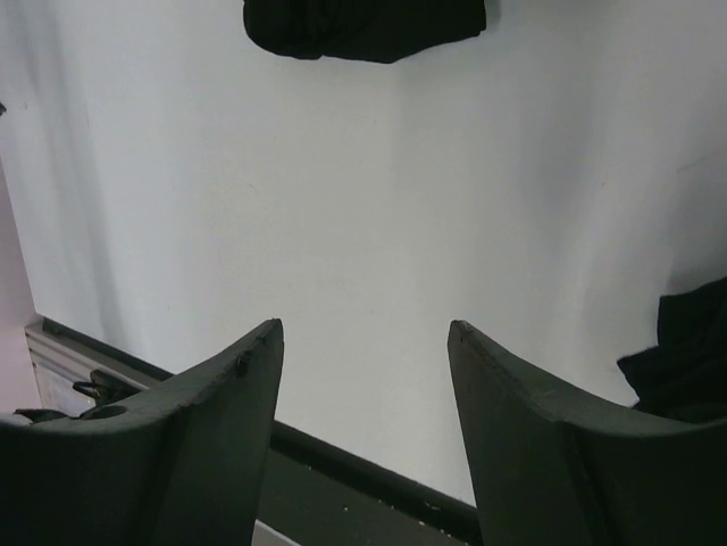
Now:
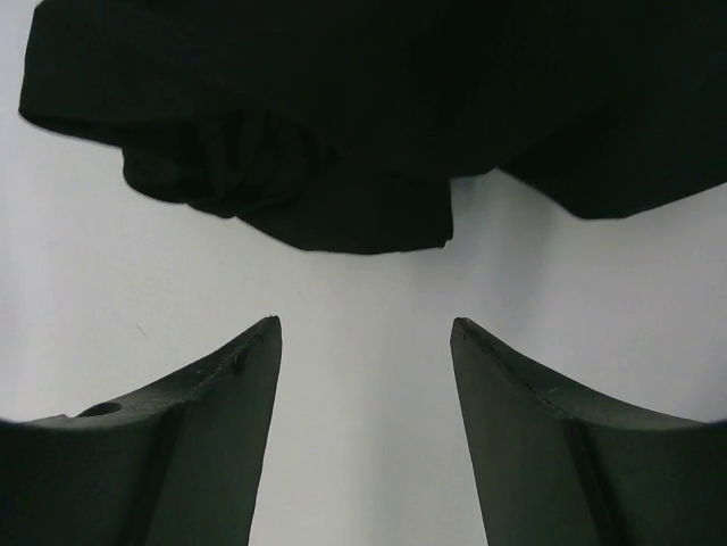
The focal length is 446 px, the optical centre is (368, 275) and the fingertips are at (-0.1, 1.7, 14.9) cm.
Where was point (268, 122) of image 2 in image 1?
out of view
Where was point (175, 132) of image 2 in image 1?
out of view
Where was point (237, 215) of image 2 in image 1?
[324, 53]
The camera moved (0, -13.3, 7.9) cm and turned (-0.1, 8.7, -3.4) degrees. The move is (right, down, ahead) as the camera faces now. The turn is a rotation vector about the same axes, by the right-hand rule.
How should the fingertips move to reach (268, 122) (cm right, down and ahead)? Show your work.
Match in image 1: out of view, so can't triangulate
Depth ~ 20.9 cm
Right of the camera = (x - centre x) * depth / focal length = (268 - 368) * 20.9 / 446 = -4.7 cm
Down from the camera = (y - centre y) * depth / focal length = (122 - 275) * 20.9 / 446 = -7.2 cm
From the fingertips = (right, down, depth) - fingertips = (-4.7, -7.2, 20.9) - (-0.1, 1.7, 14.9) = (-4.6, -8.9, 6.0) cm
Would the fingertips close on that exact spot? no
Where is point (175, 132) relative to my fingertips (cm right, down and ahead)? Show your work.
Match in image 1: out of view, so can't triangulate
Depth ~ 19.0 cm
Right of the camera = (x - centre x) * depth / focal length = (175 - 368) * 19.0 / 446 = -8.2 cm
Down from the camera = (y - centre y) * depth / focal length = (132 - 275) * 19.0 / 446 = -6.1 cm
From the fingertips = (right, down, depth) - fingertips = (-8.2, -6.1, 19.0) - (-0.1, 1.7, 14.9) = (-8.1, -7.8, 4.1) cm
Would the fingertips close on that exact spot? no
